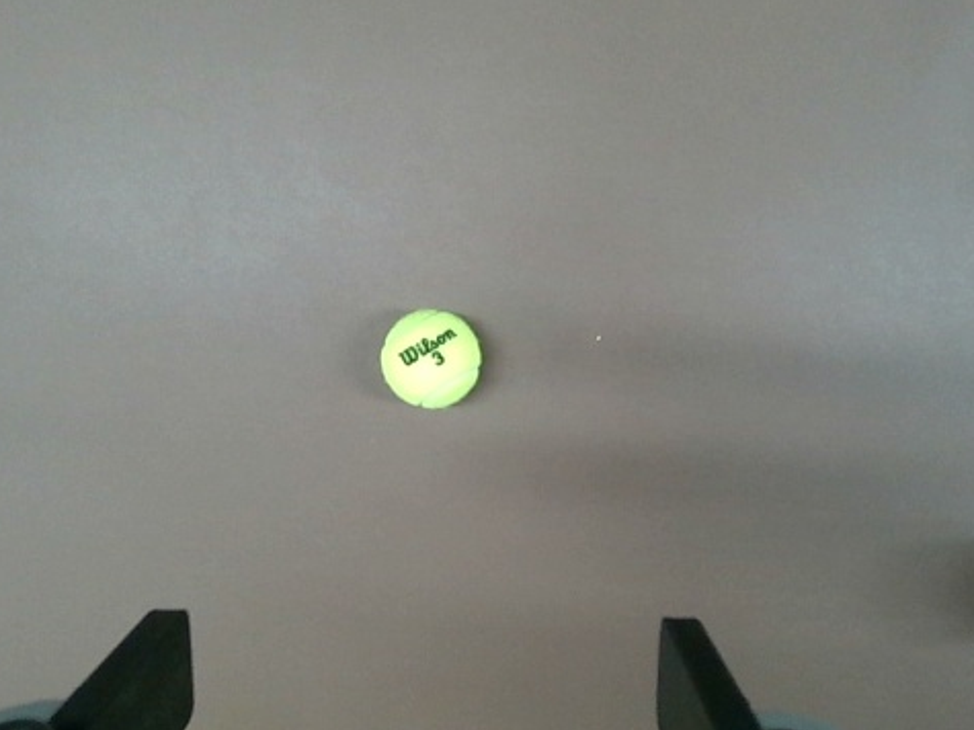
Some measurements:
| the tennis ball at 431,357 forward offset from the gripper tips along the tool axis | 369 mm. |
